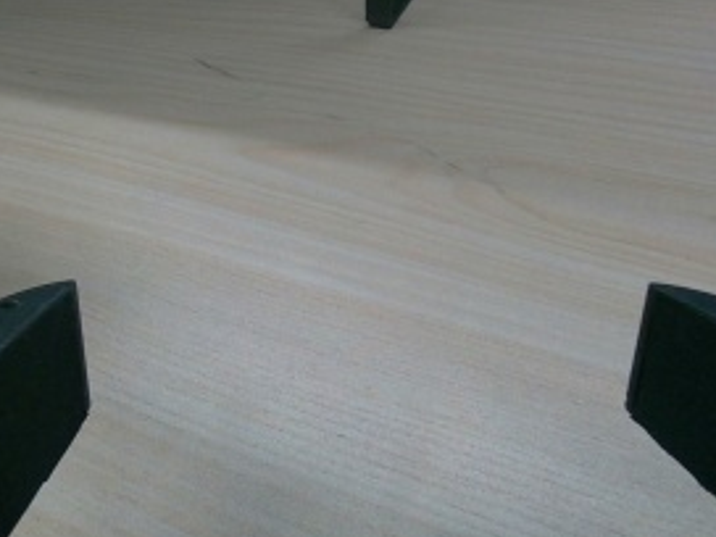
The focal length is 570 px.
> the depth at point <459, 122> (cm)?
The depth is 29.3 centimetres.
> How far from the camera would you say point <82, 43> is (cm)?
Point <82, 43> sits about 35.3 centimetres away.
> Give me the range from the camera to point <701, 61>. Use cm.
Looks like 33.1 centimetres.
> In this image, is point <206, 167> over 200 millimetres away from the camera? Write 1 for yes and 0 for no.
1
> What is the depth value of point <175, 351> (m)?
Maybe 0.196 metres.
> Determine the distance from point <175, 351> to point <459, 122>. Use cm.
Estimated: 18.2 centimetres.
